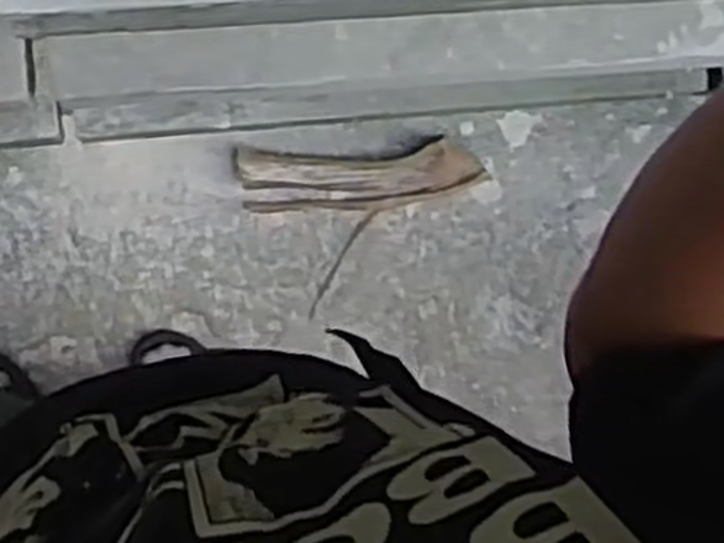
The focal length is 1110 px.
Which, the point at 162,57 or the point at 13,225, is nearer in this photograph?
the point at 162,57

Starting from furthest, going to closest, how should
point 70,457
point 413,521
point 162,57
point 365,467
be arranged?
point 162,57
point 70,457
point 365,467
point 413,521

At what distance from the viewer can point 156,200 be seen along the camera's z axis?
4.916 ft

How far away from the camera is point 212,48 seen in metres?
0.724

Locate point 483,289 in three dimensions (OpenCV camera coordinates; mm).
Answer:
(168, 24, 1586)

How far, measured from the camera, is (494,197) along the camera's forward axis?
62.24 inches

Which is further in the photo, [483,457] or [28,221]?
[28,221]

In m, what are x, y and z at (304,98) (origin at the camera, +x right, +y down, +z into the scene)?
(-0.054, -0.161, 1.028)

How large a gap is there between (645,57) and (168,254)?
2.865 feet

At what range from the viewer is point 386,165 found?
153.2 centimetres

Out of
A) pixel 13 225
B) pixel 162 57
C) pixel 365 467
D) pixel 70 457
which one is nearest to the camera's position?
pixel 365 467

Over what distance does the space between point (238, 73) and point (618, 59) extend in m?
0.262

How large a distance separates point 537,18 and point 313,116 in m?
0.325

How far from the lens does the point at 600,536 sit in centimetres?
34.0

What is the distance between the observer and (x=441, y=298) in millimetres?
1575

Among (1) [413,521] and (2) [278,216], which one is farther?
(2) [278,216]

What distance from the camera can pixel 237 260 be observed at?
1.526 meters

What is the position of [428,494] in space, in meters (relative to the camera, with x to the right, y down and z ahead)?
(0.021, 0.073, 0.376)

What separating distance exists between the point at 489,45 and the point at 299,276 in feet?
2.656

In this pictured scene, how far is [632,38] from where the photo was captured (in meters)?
0.779

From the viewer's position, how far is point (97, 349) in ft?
4.961

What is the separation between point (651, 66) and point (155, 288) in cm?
89.3

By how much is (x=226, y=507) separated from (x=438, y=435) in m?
0.081
